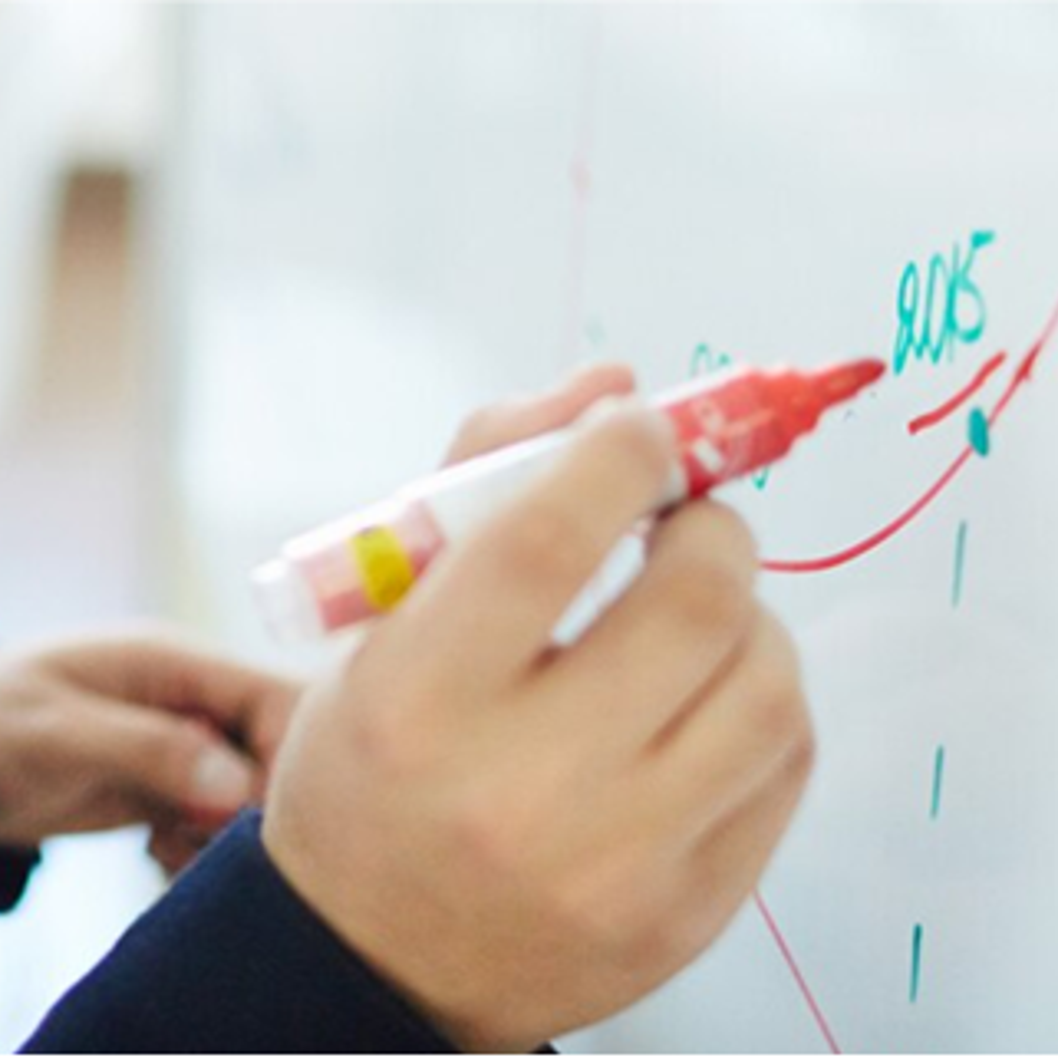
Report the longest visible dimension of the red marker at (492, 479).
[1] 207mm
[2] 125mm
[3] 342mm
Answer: 2
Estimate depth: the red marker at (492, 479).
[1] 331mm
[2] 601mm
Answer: 2
